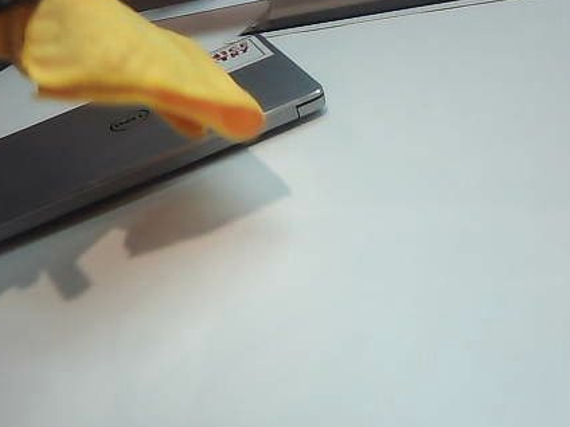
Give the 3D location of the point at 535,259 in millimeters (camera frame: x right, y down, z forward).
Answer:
(119, 22, 299)

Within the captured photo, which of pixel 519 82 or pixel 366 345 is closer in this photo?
pixel 366 345

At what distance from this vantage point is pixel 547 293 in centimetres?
28.0

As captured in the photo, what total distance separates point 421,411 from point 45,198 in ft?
1.162

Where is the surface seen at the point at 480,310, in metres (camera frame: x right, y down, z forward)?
(0.089, 0.045, 0.283)

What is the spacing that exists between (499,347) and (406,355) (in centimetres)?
3.9

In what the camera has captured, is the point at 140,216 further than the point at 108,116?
No

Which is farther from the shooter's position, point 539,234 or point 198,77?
point 198,77

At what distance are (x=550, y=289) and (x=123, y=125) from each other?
16.27 inches

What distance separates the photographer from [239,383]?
0.287 m

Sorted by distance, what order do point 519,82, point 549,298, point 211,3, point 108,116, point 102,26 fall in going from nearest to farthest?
point 549,298, point 102,26, point 519,82, point 108,116, point 211,3

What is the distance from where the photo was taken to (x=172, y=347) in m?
0.322

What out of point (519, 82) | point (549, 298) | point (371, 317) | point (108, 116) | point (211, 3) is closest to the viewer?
point (549, 298)

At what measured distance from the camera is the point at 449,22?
0.591 metres

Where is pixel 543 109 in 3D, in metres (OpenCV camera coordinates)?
(0.167, -0.067, 0.411)

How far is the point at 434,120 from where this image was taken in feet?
1.454

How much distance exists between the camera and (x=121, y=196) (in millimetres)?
495

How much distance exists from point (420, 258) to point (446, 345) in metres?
0.063

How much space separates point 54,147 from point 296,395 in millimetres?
409

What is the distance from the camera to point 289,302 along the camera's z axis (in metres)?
0.325

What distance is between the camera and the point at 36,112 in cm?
77.3

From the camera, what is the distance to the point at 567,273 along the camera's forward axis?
287mm
